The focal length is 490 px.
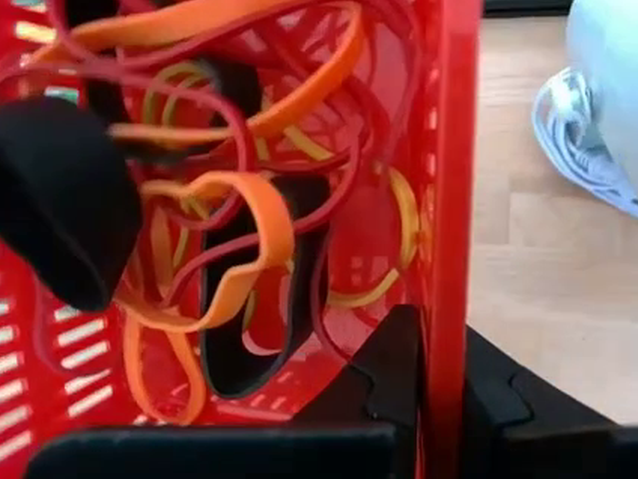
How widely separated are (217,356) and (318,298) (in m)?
0.037

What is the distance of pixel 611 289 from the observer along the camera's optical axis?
273 mm

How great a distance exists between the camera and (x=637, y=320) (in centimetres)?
26.6

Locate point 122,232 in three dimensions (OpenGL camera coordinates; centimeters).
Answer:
(-5.7, 0.2, -14.7)

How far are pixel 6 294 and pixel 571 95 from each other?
0.284 meters

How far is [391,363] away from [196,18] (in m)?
0.104

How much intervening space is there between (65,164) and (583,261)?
0.274m

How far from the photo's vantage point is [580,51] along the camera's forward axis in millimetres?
222

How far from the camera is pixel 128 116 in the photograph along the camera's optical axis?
0.530ft

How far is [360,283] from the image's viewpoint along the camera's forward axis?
0.164 meters

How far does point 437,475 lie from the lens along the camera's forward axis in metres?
0.070

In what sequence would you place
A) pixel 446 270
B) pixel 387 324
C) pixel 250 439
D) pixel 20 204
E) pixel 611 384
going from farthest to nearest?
pixel 611 384
pixel 20 204
pixel 387 324
pixel 446 270
pixel 250 439

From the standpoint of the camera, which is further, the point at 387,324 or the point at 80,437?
the point at 387,324

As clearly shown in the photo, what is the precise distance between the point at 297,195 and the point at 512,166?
0.216 m

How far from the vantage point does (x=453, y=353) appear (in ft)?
0.219

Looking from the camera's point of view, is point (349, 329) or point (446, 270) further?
point (349, 329)

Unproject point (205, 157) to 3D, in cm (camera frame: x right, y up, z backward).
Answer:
(-3.3, 2.4, -14.8)

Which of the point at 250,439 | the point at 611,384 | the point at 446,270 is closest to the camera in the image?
the point at 250,439

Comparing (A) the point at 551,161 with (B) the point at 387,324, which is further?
(A) the point at 551,161

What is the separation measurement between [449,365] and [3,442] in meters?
0.163

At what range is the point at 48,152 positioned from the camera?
0.432ft

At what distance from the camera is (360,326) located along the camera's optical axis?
6.59 inches

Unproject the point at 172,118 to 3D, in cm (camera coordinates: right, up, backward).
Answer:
(-4.5, 3.8, -15.6)
